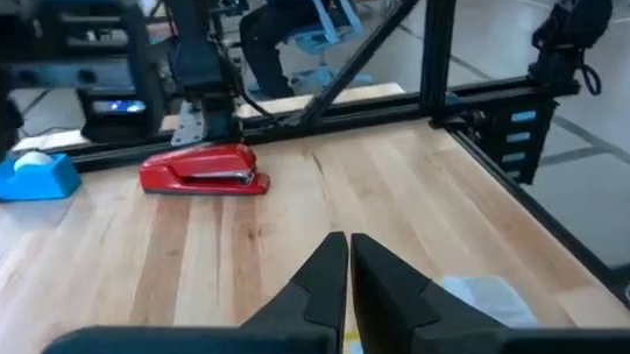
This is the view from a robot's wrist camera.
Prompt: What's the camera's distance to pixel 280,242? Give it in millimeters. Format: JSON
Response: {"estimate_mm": 448}

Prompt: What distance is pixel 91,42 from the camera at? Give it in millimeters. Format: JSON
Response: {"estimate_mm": 139}

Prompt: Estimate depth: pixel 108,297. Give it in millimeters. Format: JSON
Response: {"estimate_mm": 399}

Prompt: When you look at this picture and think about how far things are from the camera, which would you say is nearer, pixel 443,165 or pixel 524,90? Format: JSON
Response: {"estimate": "pixel 443,165"}

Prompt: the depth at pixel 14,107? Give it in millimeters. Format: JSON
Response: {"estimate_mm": 143}

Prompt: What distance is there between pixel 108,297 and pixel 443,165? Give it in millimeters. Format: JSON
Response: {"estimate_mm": 462}

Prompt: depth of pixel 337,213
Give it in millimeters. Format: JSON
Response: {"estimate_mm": 485}

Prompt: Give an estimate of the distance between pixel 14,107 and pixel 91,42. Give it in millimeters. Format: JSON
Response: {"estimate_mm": 40}

